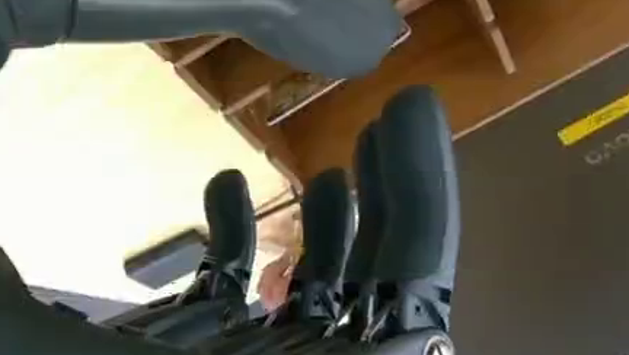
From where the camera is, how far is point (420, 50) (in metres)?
0.275

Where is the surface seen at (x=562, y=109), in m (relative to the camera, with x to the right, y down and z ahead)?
(0.162, -0.045, 0.399)

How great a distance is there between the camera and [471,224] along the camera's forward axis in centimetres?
39.3

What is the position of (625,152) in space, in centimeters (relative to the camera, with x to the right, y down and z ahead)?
(18.7, -1.6, 36.0)

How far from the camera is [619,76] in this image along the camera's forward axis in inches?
15.29

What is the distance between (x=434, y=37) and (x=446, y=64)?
0.050 ft

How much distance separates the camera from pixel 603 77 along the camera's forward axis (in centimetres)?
39.5

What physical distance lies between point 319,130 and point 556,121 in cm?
19.4

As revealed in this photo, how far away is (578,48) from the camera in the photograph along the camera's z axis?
246 millimetres

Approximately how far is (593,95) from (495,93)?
177 mm

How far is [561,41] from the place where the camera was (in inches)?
9.84

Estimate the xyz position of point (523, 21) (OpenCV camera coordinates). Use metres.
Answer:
(0.088, -0.066, 0.260)

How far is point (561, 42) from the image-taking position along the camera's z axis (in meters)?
0.250

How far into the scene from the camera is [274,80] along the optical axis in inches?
9.34

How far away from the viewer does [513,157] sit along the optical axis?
0.402 meters
